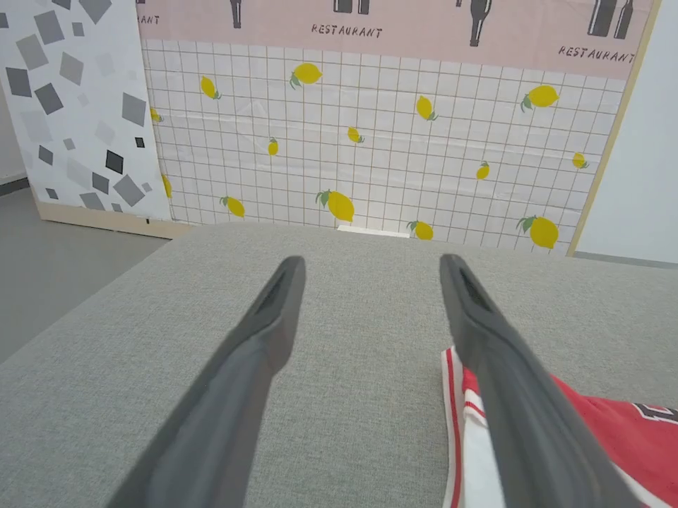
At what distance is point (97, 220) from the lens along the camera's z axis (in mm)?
1270

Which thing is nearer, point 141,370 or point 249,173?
point 141,370

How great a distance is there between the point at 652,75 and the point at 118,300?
4.230 ft

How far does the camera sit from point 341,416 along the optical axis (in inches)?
9.57

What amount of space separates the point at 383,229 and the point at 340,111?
1.167 feet

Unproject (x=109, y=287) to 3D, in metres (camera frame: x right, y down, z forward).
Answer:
(-0.260, 0.038, 0.401)

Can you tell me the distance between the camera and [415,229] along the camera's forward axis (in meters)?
1.010

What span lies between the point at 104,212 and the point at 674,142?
1845 millimetres

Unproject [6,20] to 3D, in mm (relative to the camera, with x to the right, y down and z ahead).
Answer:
(-964, -675, 958)

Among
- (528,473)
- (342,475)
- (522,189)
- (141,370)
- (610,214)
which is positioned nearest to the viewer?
(528,473)

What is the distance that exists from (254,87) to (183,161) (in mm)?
337

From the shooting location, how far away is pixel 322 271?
39.9 centimetres

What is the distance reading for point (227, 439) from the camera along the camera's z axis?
0.205 ft

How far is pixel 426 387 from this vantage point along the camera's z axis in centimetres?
26.0

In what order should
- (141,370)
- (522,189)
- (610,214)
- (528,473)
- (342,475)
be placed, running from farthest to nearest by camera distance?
(610,214) → (522,189) → (141,370) → (342,475) → (528,473)

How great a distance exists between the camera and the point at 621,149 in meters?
0.936

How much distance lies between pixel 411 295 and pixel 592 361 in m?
0.169

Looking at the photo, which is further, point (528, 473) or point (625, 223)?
point (625, 223)

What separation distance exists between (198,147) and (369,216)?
1.806ft

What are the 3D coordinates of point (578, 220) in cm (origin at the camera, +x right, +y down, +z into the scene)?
(65.9, -9.3, 89.8)

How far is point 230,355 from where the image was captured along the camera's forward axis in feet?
0.248

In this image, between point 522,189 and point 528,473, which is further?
point 522,189

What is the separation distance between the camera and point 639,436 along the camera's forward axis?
21.9 cm
